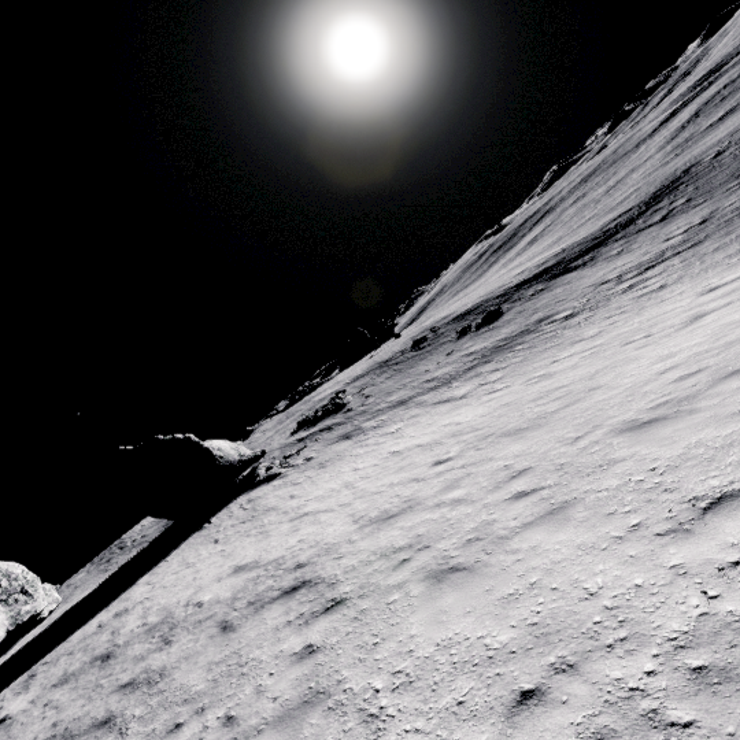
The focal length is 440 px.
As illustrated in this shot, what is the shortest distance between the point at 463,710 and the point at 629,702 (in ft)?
4.76

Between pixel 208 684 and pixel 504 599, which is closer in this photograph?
pixel 504 599

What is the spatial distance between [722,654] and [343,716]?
12.2 ft

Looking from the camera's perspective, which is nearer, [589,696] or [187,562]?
[589,696]

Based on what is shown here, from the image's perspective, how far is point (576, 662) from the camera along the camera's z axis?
12.4 ft

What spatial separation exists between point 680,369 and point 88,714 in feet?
46.8

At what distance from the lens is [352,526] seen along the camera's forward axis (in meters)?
11.4

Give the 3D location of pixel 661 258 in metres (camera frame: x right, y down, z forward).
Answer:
(16.52, -6.35, 24.74)

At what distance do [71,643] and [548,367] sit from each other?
2031cm

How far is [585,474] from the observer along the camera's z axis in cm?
699

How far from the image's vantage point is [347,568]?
8971mm

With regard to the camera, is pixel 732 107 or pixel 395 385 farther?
pixel 732 107

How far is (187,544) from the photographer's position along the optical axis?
67.7 ft

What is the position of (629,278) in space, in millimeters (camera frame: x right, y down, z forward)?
(14927, -5247, 25099)

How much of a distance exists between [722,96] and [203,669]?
7659cm

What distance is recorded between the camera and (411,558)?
303 inches

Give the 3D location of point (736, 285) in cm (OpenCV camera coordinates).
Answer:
(1126, -259, 1342)

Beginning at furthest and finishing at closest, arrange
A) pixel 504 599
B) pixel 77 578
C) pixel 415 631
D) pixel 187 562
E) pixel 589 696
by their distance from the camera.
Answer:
pixel 77 578 → pixel 187 562 → pixel 415 631 → pixel 504 599 → pixel 589 696

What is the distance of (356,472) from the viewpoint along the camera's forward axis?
685 inches

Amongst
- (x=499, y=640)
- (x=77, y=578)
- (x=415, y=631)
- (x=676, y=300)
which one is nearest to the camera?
(x=499, y=640)

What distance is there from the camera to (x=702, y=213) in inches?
1058

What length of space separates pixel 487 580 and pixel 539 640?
4.94 ft

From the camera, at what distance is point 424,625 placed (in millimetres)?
5583
